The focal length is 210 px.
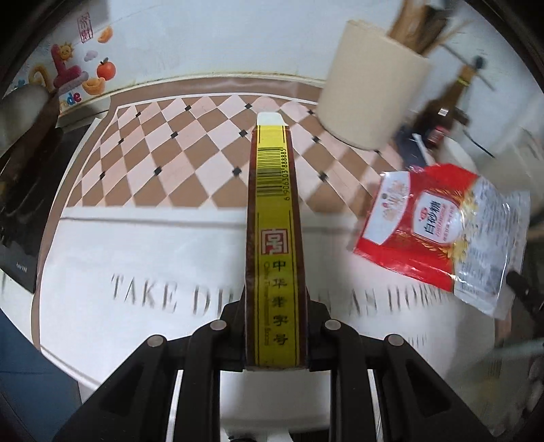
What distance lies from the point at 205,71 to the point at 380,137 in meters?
0.387

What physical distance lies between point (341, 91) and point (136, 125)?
446mm

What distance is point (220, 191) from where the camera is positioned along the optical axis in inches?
12.30

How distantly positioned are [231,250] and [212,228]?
0.141 ft

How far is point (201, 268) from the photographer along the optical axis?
25.8cm

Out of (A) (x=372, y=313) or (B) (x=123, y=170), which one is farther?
(B) (x=123, y=170)

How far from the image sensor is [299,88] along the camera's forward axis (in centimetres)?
39.0

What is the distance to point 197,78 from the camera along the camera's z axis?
35.5 centimetres

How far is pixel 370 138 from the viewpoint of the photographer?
1.070 feet

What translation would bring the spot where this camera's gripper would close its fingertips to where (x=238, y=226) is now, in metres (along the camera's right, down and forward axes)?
(-0.051, -0.039, 0.159)

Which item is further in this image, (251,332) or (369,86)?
(369,86)

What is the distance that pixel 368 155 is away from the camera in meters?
0.378

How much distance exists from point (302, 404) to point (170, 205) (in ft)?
1.113

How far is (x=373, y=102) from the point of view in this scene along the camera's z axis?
260 mm

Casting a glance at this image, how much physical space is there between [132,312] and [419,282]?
1.424ft

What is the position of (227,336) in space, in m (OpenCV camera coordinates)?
(-0.019, 0.042, 0.073)

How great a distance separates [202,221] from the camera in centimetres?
28.7

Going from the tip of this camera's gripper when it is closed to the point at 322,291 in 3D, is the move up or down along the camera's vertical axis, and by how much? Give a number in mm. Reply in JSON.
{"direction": "down", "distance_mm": 45}

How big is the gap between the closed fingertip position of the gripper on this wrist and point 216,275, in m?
0.149

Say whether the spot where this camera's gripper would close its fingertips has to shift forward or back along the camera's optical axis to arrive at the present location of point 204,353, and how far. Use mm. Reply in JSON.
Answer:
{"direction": "back", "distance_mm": 72}

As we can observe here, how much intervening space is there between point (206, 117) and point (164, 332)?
406 millimetres

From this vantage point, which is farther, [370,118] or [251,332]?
[370,118]

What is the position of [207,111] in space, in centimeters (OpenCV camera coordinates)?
(-14.9, -26.2, 39.2)

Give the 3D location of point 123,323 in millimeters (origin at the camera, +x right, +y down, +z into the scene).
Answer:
(-208, 128, 209)

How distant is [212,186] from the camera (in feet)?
1.030

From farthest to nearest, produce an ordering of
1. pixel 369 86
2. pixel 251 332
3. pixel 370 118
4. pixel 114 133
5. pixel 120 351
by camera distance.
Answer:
pixel 114 133 > pixel 370 118 > pixel 369 86 > pixel 120 351 > pixel 251 332

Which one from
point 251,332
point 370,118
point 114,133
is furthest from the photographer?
point 114,133
